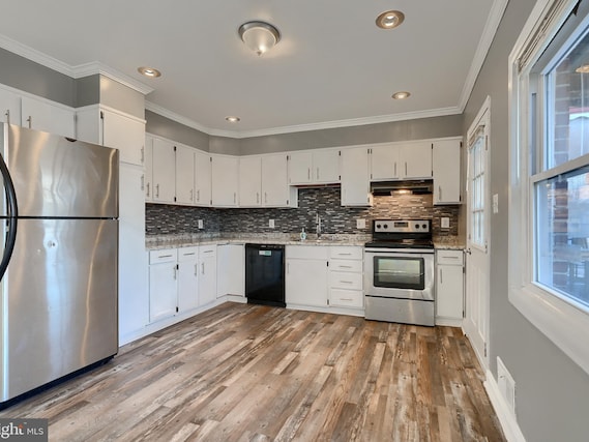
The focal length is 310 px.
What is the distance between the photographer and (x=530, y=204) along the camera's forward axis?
4.83 ft

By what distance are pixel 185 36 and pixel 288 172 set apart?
2298 mm

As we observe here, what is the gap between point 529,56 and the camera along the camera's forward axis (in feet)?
4.58

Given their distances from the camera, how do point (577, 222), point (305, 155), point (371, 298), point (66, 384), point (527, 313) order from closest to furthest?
1. point (577, 222)
2. point (527, 313)
3. point (66, 384)
4. point (371, 298)
5. point (305, 155)

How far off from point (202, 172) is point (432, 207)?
10.3ft

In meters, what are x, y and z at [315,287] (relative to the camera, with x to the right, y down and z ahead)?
(0.27, 0.85, 3.95)

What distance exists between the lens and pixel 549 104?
1354mm

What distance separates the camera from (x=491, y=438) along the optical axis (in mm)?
1599

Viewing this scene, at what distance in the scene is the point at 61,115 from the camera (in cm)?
271

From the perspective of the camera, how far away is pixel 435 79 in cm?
280

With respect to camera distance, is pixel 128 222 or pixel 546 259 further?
pixel 128 222

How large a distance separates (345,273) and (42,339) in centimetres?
287

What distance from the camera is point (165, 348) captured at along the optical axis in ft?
9.43

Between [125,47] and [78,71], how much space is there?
0.69 m

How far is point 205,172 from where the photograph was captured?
4.40 m

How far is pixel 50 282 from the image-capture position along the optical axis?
2.16 metres

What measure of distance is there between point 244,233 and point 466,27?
3.80 metres

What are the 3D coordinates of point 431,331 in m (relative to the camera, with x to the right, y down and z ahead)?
(1.45, 1.17, 3.19)

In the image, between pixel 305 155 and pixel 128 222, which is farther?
pixel 305 155

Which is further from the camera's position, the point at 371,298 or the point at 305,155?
the point at 305,155

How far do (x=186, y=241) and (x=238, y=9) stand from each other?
308cm

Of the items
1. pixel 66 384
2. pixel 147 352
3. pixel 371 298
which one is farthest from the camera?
pixel 371 298

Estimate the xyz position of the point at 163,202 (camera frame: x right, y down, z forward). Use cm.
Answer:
(-154, -22, 368)
